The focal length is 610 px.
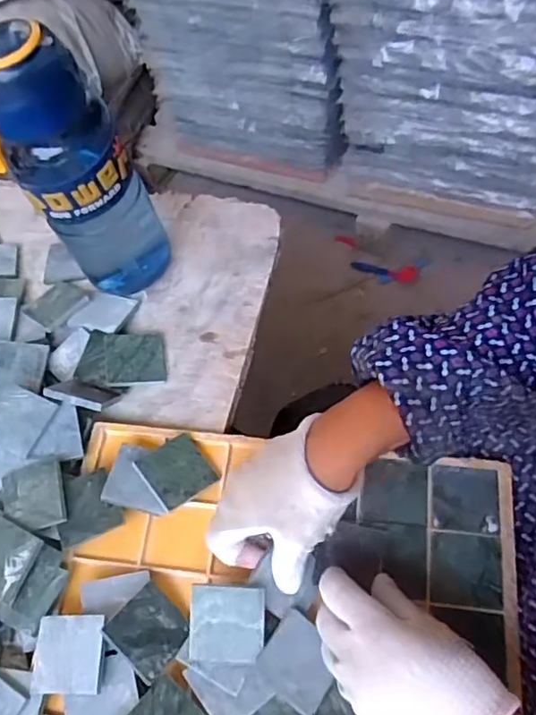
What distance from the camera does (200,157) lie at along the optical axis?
49.37 inches

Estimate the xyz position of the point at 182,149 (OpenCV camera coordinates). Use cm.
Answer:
(-17.4, -41.6, 126.0)

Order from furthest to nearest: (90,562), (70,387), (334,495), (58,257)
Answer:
1. (58,257)
2. (70,387)
3. (90,562)
4. (334,495)

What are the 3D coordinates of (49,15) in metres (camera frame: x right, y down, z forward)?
(-0.380, -0.587, 1.085)

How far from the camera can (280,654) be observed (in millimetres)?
384

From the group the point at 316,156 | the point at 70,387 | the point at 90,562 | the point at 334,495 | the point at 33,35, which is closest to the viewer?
the point at 334,495

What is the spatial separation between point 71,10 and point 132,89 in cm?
18.8

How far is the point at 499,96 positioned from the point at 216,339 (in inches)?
23.81

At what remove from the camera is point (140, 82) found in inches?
50.59

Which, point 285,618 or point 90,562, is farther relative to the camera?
point 90,562

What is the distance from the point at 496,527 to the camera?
1.450ft

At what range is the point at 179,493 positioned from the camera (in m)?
0.45

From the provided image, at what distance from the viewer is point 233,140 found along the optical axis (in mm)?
1182

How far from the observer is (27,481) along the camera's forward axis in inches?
17.82

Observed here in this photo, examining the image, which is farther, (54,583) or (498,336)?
(54,583)

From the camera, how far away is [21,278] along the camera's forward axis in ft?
2.00

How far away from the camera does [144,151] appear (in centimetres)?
130.4

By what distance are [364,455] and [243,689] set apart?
17.7cm

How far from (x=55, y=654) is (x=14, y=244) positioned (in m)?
0.42

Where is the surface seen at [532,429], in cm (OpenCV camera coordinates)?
(20.6, 5.8, 47.7)

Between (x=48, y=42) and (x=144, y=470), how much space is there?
11.66 inches

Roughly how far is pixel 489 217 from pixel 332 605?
0.86 metres

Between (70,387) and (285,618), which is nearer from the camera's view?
(285,618)
